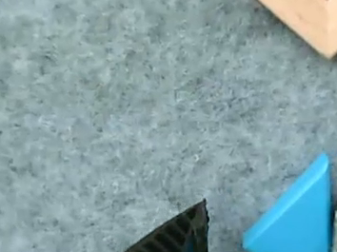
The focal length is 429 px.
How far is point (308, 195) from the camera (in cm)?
11.5
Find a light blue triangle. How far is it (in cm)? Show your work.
Position in the image: (295, 232)
Edge pixels: (246, 231), (331, 230)
Size in the image = √((331 − 246)² + (231 − 230)²) = 85 px
Actual size ≈ 2.4 cm
Depth = focal length × actual size ÷ size in the image = 429 × 2.4 ÷ 85 = 12.1 cm
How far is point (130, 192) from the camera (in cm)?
12.6
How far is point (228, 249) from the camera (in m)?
0.130
